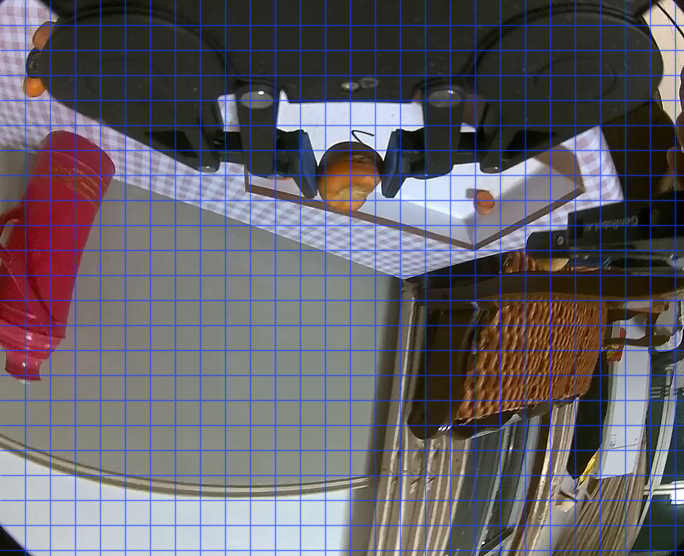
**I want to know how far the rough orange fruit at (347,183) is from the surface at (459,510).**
about 1823 mm

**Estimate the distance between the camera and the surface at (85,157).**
about 328 mm

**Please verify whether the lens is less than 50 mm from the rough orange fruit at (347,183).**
no

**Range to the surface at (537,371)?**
about 942 mm

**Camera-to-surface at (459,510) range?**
about 1245 mm

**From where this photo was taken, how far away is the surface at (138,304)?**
about 481 mm

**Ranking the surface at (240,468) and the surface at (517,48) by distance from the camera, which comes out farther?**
the surface at (240,468)

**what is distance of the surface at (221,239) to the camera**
about 596 mm

